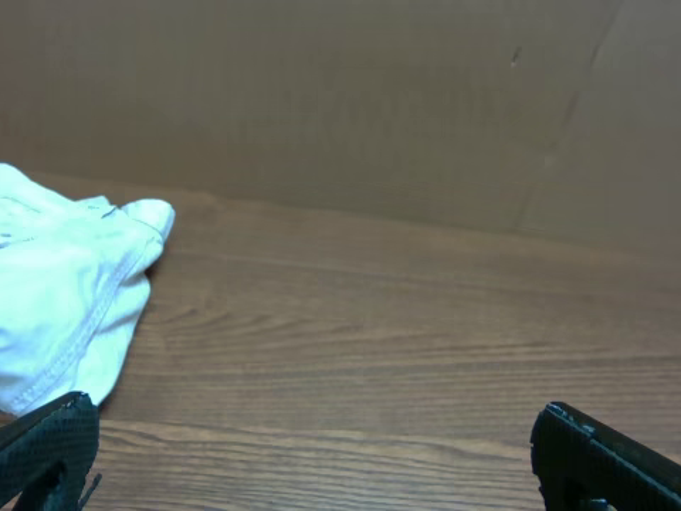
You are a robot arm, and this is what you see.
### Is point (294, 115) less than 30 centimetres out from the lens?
no

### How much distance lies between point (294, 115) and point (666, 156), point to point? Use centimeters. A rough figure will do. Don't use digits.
fifty-two centimetres

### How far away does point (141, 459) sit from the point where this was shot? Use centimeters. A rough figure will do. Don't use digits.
twenty-six centimetres

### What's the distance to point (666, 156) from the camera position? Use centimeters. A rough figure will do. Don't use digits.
sixty-six centimetres

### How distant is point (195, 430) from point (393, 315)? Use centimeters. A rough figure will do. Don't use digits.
twenty-two centimetres

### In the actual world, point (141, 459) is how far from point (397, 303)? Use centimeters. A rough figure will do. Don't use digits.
twenty-seven centimetres

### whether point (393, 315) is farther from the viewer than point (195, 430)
yes

